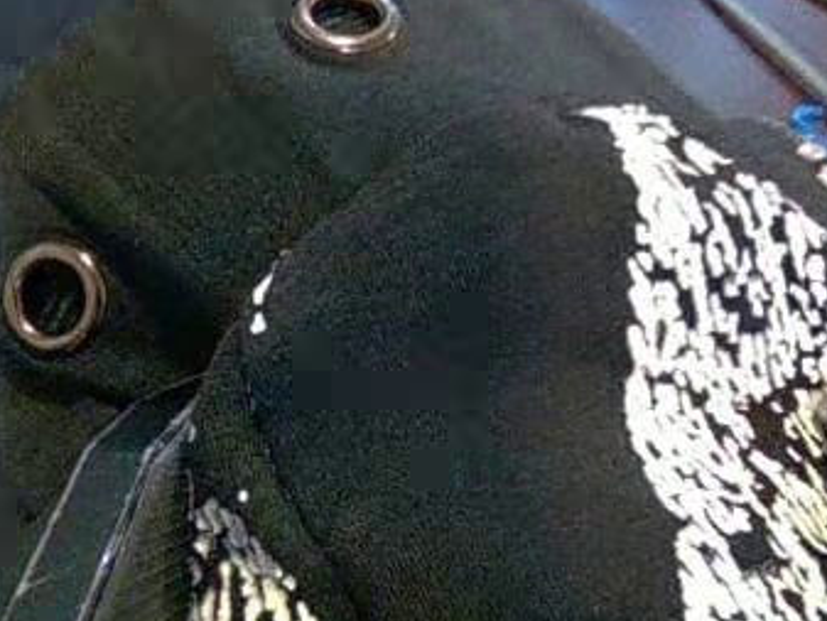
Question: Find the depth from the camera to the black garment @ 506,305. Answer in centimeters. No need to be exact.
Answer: 10 centimeters

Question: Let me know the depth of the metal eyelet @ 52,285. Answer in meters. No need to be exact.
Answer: 0.12 meters

